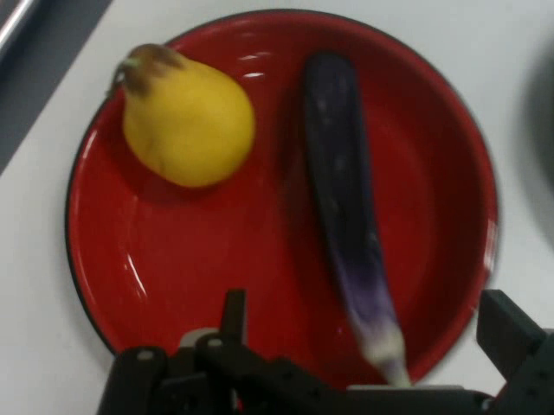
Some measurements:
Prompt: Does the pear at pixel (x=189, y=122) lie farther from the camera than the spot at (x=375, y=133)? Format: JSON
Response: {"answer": false}

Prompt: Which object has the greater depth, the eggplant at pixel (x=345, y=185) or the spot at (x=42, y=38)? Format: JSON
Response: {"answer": "spot at (x=42, y=38)"}

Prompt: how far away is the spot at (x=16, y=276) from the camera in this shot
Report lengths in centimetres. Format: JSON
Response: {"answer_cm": 33.1}

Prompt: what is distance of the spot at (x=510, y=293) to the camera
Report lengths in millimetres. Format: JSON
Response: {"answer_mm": 305}

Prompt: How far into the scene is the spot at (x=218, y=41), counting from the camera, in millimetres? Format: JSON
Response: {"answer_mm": 335}

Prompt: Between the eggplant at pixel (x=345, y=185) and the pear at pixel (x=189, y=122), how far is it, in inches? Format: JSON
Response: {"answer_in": 3.9}

